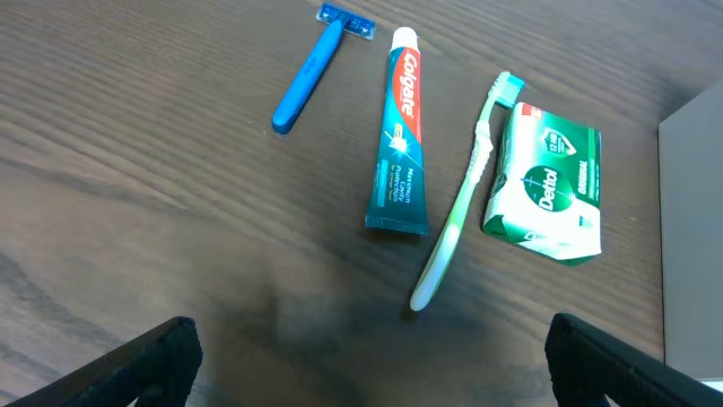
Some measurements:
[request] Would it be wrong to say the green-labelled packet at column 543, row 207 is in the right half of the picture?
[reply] no
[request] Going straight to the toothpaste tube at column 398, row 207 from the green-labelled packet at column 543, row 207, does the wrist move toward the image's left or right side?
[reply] left
